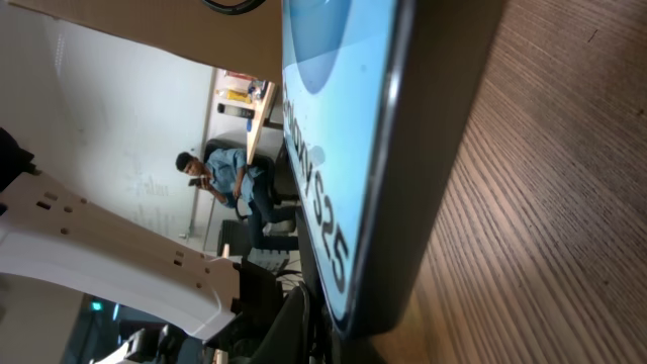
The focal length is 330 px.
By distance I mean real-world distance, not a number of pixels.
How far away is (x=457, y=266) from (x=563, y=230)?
8.7cm

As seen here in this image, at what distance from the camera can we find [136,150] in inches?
108.61

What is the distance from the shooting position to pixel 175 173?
9.624ft

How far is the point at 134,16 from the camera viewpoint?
1.984ft

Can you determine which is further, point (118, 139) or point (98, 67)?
point (118, 139)

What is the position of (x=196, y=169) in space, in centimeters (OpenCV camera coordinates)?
(-101.8, -9.7, 269.2)

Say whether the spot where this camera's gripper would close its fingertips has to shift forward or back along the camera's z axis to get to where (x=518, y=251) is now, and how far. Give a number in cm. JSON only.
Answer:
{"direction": "forward", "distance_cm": 11.7}

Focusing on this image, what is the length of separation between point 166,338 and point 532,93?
4.009ft

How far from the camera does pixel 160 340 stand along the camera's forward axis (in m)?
1.073

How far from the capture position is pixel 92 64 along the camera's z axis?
2328mm

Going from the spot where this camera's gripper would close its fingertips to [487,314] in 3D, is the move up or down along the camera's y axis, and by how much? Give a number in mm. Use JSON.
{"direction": "down", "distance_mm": 58}

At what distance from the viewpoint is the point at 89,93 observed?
96.16 inches

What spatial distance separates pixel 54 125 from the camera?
2.550 metres

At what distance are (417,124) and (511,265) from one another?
0.229 m

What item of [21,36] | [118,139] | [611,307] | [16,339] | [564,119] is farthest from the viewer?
[16,339]

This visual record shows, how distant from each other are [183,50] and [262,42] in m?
0.158

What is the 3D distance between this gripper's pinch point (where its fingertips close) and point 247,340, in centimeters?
26.3

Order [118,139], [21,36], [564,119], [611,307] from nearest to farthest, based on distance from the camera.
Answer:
1. [611,307]
2. [564,119]
3. [21,36]
4. [118,139]

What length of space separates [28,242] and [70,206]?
0.035 m

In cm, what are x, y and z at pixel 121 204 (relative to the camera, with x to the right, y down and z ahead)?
(-186.6, 22.2, 306.0)

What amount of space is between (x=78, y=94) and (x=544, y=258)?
3.056 m

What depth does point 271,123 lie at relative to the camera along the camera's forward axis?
7.760 ft

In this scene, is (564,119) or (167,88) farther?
(167,88)

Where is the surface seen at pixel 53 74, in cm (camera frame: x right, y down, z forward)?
(-192.6, -76.9, 233.8)

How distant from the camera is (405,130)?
0.028m

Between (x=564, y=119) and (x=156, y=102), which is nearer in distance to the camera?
(x=564, y=119)

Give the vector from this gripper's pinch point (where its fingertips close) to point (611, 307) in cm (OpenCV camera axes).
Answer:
(14.4, 2.8, 6.7)
